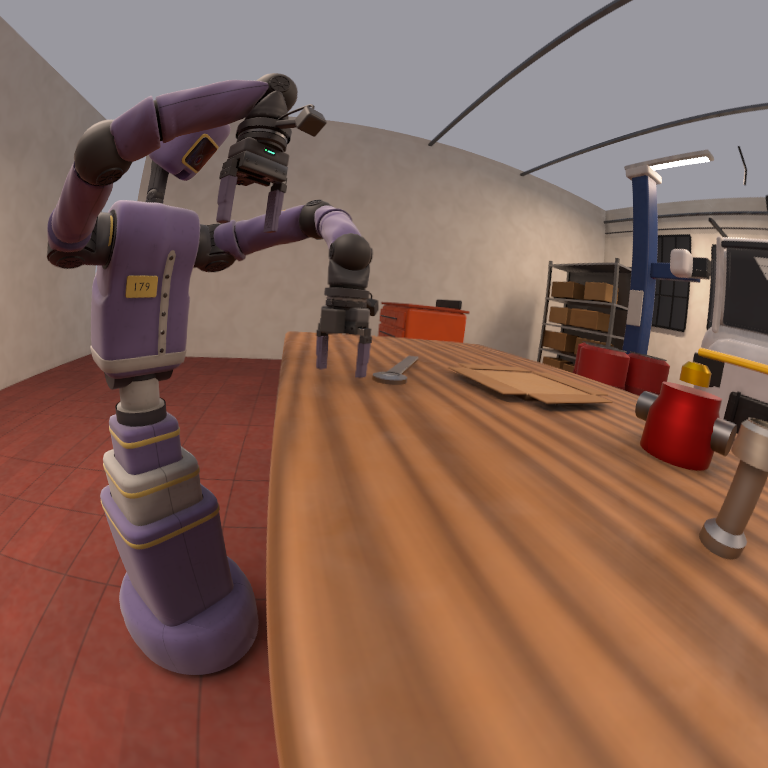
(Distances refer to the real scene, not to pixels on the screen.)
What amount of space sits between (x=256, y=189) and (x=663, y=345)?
7.909m

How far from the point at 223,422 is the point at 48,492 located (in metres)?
1.474

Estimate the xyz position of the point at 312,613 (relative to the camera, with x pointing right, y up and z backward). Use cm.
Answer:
(-3.1, -9.9, -12.1)

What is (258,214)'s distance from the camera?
4.544 meters

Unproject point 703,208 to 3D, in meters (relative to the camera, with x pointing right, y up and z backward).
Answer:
(6.045, 3.320, -3.736)

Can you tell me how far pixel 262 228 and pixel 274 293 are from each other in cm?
468.8

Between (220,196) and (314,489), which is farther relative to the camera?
(220,196)

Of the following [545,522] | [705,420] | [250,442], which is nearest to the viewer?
[545,522]

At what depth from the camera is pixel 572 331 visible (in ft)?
17.655

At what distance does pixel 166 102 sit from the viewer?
0.729 ft

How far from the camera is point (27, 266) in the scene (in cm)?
237.6

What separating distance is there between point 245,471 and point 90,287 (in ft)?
17.223

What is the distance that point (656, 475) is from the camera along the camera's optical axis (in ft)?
0.872

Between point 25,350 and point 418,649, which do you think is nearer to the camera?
point 418,649

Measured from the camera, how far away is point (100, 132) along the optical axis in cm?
20.2

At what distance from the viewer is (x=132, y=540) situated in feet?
1.669

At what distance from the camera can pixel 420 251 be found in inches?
211.76

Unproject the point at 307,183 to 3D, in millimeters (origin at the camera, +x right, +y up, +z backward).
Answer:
(-1204, 3157, -4610)

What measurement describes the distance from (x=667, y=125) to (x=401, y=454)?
208.64 inches

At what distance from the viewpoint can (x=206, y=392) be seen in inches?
123.32

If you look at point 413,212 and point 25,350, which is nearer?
point 25,350

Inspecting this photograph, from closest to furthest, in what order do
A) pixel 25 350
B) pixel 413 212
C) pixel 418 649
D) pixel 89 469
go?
1. pixel 418 649
2. pixel 89 469
3. pixel 25 350
4. pixel 413 212

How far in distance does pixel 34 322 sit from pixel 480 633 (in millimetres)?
5421
